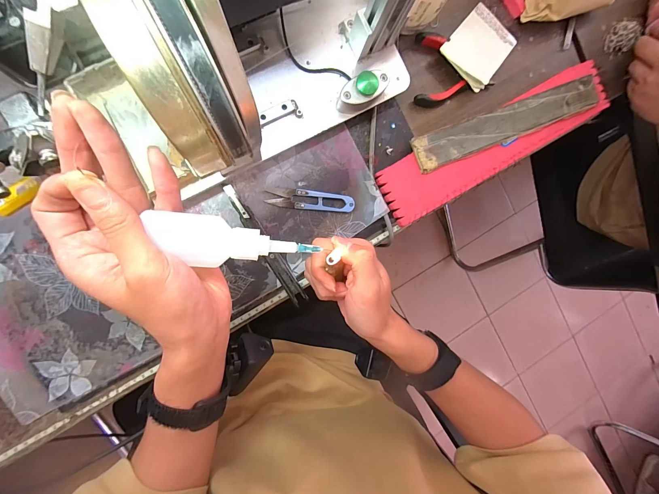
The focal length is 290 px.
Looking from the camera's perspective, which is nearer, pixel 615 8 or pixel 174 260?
pixel 174 260

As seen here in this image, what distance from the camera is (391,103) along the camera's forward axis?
0.353 m

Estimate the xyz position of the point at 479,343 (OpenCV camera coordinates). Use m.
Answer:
(0.598, 0.384, 1.144)

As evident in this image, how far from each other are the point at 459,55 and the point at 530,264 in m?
0.994

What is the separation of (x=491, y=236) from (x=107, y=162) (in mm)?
1181

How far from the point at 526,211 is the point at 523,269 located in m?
0.219

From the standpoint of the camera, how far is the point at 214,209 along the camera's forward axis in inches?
12.78

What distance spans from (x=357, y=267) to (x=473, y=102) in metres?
0.300

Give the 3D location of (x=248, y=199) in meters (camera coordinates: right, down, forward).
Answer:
(-0.092, -0.055, 0.330)

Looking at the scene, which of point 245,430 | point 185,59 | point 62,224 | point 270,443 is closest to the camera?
point 185,59

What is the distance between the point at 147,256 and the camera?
16.2 cm

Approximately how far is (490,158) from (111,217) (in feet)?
1.305

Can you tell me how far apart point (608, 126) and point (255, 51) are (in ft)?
2.046

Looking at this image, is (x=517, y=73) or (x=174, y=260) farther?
(x=517, y=73)

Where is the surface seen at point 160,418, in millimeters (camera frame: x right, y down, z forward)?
(-130, 132, 222)

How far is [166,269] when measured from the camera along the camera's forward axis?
16.7cm

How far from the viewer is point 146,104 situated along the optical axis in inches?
5.57

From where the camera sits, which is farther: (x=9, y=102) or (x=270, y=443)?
(x=270, y=443)

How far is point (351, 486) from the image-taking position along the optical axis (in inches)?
9.60

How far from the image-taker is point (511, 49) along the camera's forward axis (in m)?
0.366

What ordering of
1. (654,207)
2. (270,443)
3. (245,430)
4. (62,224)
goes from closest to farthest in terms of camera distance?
(62,224) < (270,443) < (245,430) < (654,207)

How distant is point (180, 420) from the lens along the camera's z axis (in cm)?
22.4

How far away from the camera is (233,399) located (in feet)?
1.272
